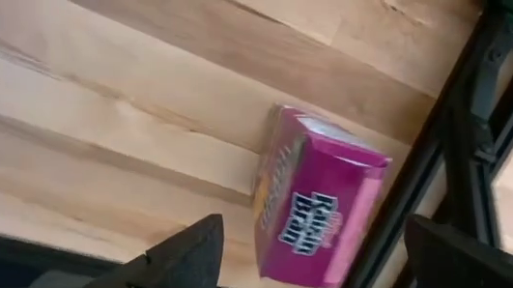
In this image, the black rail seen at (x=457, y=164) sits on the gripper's right.
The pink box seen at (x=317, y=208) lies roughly 1.2 inches from the fingertips.
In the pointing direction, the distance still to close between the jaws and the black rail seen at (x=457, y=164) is 4.3 inches.
